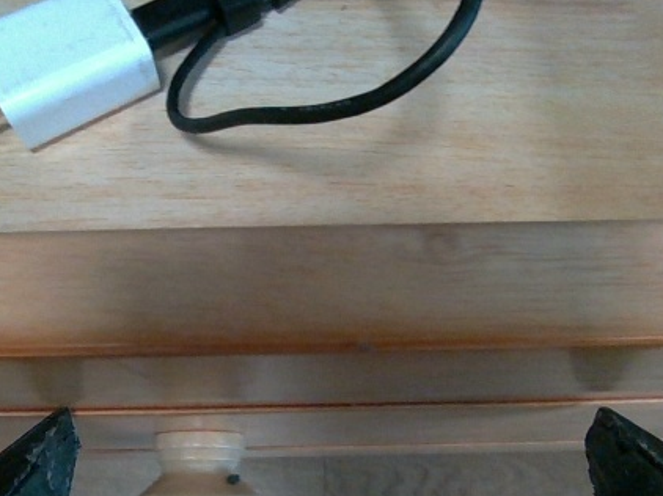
L/R of the charger at pixel (68,58) w.r.t. gripper: Left
up/down move to align with the charger at pixel (68,58) (tool frame): 1.5 in up
end effector to the charger at pixel (68,58) axial: 4.0 in
